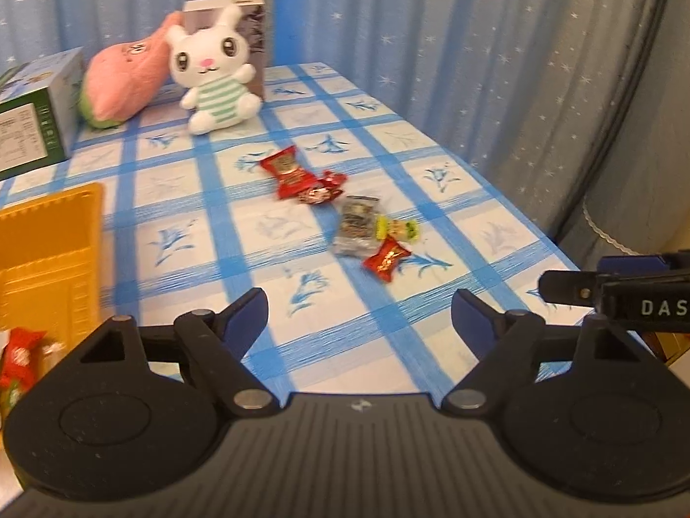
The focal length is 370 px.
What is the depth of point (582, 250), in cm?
117.0
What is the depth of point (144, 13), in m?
0.654
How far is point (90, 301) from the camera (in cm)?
21.8
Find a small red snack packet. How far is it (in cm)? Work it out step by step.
Location: (382, 263)
Edge pixels: (375, 273), (399, 244)
Span in pixels = sqrt((399 - 375)^2 + (273 - 244)^2) = 38 px
Real span ≈ 3.8 cm
Depth = focal length * real span / span in pixels = 370 * 3.8 / 38 = 37.0 cm
